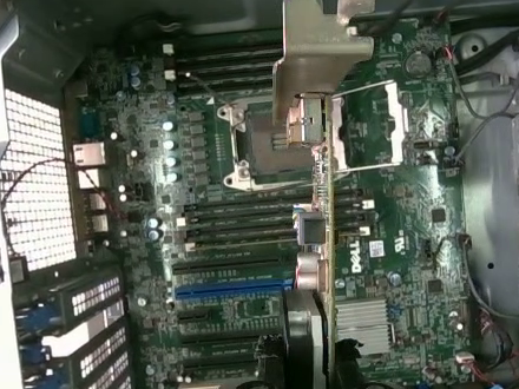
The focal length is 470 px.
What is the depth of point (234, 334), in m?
0.385
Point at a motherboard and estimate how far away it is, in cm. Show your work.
Position in the image: (205, 182)
Edge pixels: (90, 227), (462, 199)
Span in the image = √((462 − 90)² + (227 − 199)²) = 373 px
Physical span ≈ 30.0 cm
Depth = focal length × physical span ÷ span in the image = 470 × 30.0 ÷ 373 = 37.8 cm
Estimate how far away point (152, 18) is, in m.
0.339
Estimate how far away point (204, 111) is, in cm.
37.6
